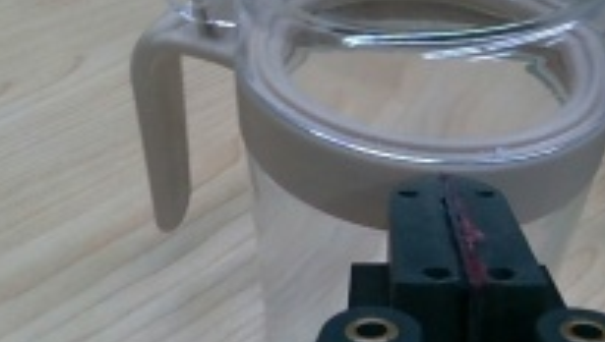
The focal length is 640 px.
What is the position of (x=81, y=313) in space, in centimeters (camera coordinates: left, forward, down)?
(6.5, 19.7, 4.3)

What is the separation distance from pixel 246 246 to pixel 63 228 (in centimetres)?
6.2

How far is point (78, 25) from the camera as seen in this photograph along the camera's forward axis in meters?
0.33

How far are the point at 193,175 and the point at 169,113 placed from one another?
3.39 inches

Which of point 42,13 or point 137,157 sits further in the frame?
point 42,13

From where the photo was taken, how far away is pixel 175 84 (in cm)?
15.2

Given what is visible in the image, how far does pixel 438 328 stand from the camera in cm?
7.7

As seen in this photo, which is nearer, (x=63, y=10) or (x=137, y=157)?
(x=137, y=157)

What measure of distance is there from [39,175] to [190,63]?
0.289 ft

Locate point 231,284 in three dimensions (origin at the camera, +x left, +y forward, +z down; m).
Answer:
(0.022, 0.204, 0.036)

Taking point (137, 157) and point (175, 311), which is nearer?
point (175, 311)

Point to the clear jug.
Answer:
[423, 119]

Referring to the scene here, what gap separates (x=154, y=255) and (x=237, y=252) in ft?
0.09

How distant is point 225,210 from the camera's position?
22.9 centimetres

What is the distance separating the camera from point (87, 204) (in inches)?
9.16

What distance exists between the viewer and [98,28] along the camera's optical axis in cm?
32.8

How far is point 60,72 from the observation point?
298 millimetres

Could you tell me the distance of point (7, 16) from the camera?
0.34m
